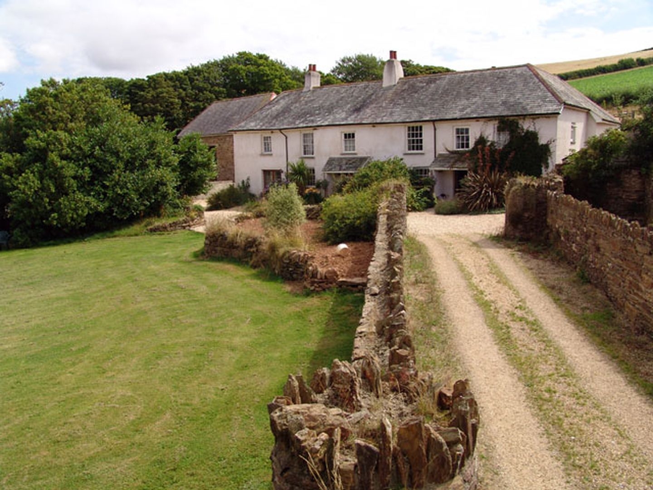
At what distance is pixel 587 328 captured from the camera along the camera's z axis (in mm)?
9242

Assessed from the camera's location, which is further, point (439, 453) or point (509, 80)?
point (509, 80)

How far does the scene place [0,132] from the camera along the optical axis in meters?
30.8

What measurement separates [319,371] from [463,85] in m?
27.3

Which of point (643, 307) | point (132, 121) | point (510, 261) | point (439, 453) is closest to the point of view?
point (439, 453)

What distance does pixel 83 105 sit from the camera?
30656 millimetres

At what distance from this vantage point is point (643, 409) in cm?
648

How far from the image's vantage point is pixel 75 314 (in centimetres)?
1456

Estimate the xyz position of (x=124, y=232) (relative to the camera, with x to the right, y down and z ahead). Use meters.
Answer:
(-10.16, -0.65, 28.39)

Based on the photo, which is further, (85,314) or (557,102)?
(557,102)

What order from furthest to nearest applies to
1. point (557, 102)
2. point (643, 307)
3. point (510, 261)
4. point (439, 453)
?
point (557, 102), point (510, 261), point (643, 307), point (439, 453)

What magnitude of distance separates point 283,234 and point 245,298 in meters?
3.55

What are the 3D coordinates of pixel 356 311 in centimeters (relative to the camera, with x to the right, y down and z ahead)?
(66, 146, 1244)

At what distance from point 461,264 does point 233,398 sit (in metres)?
7.38

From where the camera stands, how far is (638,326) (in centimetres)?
892

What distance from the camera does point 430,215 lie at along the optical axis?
25094mm

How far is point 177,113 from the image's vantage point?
2283 inches

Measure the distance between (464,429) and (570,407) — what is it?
2947 mm

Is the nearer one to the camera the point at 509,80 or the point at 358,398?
the point at 358,398

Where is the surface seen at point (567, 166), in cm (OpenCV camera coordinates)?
(897, -291, 2105)

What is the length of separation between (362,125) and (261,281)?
17617mm

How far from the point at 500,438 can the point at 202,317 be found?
345 inches

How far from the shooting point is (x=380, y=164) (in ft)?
91.3
